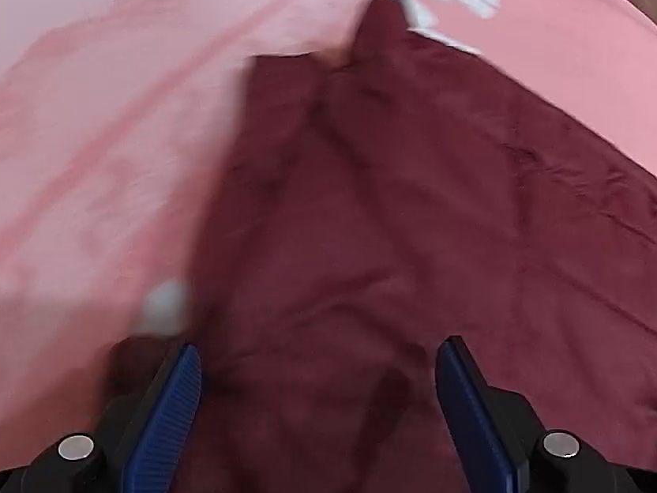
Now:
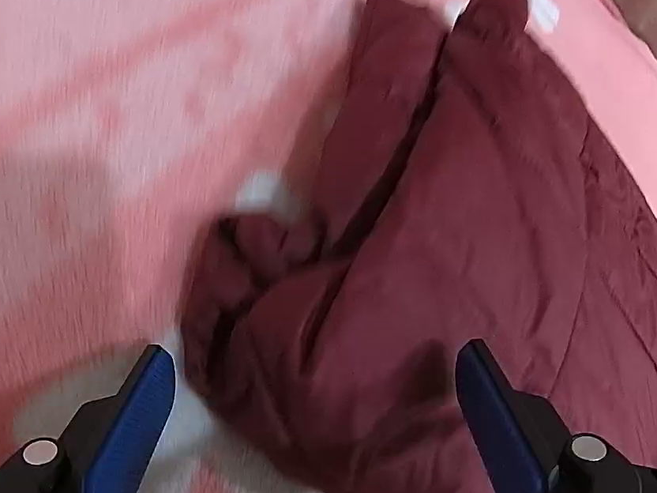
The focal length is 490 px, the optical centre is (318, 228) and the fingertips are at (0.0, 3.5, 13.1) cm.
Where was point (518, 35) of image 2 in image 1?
[394, 50]
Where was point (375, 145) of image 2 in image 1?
[227, 242]
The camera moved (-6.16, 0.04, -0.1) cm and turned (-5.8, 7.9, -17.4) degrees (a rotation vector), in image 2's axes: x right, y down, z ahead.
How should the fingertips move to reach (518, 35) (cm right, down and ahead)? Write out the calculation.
Match in image 1: (394, 50)
Lens distortion: too large to triangulate
Depth ≈ 20.2 cm
Right of the camera ≈ 9.3 cm
Down from the camera ≈ -8.9 cm
From the fingertips = (right, down, depth) − fingertips = (9.3, -8.9, 20.2) − (0.0, 3.5, 13.1) = (9.3, -12.4, 7.1) cm
If I closed now, would that point be between the fingertips? no
